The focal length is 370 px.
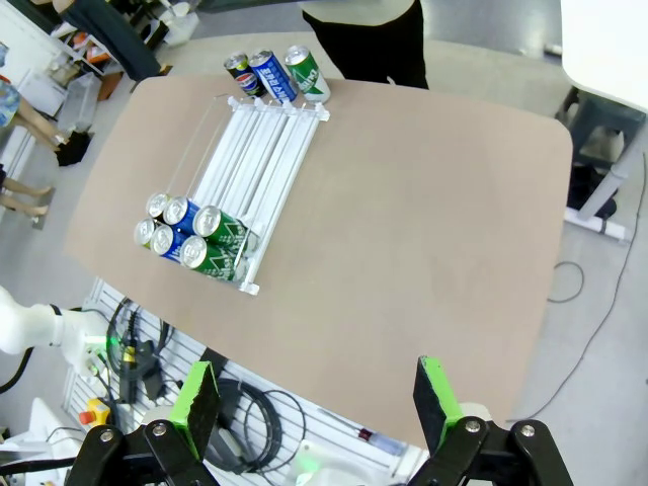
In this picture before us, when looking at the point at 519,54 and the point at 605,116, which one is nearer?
the point at 605,116

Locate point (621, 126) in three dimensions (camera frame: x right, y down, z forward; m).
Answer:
(1.066, -0.450, 0.959)

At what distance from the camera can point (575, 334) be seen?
3.949 ft

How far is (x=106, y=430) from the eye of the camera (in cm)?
8.7

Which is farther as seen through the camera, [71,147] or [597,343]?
[71,147]

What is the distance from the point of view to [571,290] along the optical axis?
125.1cm

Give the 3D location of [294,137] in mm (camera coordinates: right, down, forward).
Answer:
(-60, -225, 702)

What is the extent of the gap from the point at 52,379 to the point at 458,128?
2938 mm

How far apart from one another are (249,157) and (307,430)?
570 millimetres

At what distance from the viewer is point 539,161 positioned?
21.20 inches

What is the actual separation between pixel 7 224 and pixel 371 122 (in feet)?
13.586

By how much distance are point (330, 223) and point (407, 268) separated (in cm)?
15.6

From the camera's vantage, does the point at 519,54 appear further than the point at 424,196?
Yes

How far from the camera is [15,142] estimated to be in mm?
2786

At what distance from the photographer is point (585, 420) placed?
1090 mm

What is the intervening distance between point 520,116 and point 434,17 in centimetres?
165.2

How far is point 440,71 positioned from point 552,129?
52.19 inches

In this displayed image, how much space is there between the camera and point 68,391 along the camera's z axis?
939 millimetres

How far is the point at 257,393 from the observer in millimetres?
741

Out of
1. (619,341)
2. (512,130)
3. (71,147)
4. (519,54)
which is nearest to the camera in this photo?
(512,130)

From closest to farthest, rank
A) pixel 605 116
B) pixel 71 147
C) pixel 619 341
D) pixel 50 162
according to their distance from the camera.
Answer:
pixel 605 116, pixel 619 341, pixel 71 147, pixel 50 162

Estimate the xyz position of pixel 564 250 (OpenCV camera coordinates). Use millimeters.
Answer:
(990, -2, 1300)

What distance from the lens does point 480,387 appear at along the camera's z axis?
1.591 ft
